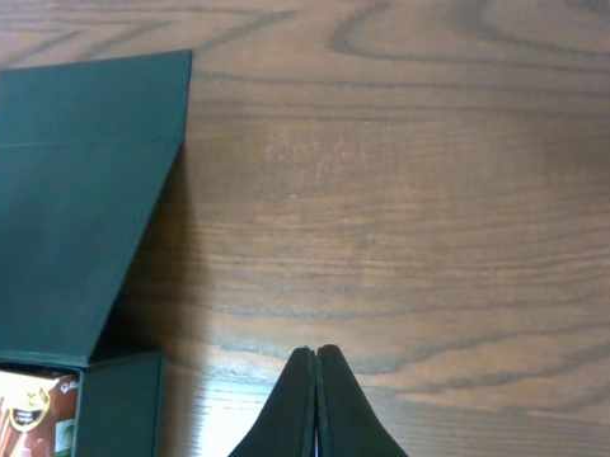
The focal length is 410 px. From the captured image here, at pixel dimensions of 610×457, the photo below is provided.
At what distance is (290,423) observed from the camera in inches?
2.38

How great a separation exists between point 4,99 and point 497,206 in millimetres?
438

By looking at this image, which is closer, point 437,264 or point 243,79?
point 437,264

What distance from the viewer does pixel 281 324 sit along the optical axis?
0.292 metres

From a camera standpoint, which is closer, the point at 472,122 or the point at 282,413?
the point at 282,413

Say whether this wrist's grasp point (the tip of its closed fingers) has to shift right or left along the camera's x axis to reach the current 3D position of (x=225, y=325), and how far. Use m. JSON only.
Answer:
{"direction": "left", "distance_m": 0.059}

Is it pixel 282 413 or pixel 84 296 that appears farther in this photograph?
pixel 84 296

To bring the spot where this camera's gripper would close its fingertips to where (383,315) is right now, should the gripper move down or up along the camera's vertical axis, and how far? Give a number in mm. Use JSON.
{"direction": "down", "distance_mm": 24}

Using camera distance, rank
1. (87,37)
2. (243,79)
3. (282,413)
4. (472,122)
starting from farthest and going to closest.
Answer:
(87,37) > (243,79) > (472,122) > (282,413)

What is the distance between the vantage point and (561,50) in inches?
10.86

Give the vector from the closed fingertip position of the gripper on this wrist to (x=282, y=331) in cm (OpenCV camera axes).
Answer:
(-1.7, 3.9, 19.6)

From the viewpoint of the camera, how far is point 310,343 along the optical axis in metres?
0.286

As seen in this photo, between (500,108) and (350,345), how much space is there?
192mm

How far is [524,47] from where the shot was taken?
0.282m

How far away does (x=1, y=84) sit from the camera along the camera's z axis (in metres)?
0.389

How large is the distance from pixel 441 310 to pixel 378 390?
67 mm

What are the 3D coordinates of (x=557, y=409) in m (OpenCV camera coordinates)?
(0.152, 0.109, 0.245)

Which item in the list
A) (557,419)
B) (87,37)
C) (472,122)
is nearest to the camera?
(557,419)

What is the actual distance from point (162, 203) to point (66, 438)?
0.559 feet

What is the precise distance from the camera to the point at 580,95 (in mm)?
269

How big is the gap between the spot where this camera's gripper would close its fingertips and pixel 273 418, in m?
0.034

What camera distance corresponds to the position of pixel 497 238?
0.268 metres

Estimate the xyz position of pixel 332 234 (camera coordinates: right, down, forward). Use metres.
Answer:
(0.020, 0.004, 0.294)

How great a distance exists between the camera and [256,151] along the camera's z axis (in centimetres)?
31.7

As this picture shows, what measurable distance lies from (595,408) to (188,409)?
0.264 metres

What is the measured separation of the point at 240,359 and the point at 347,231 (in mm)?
119

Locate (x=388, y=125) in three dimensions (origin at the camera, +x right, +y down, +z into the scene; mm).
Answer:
(60, -75, 296)
